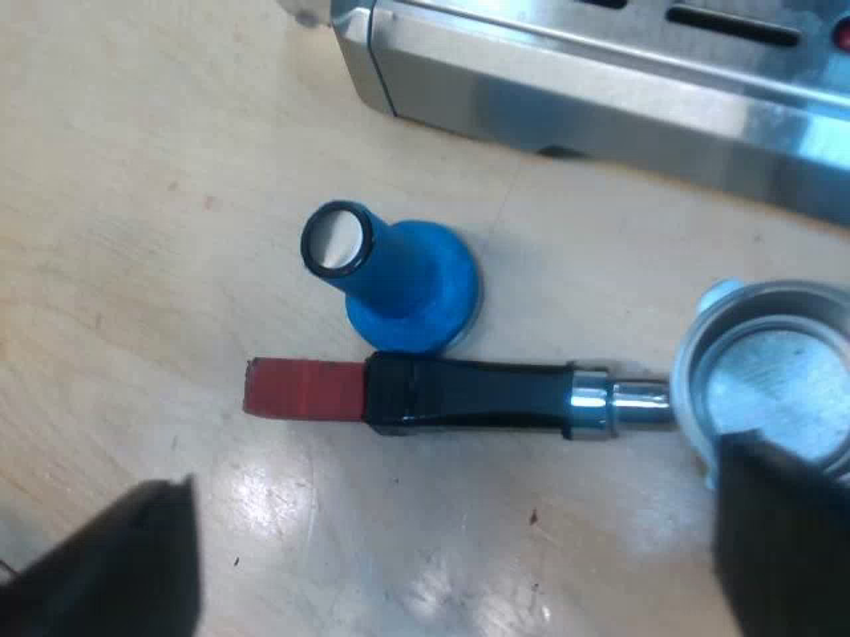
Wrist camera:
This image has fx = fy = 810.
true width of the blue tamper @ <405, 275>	5 centimeters
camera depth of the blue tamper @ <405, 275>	26 centimeters
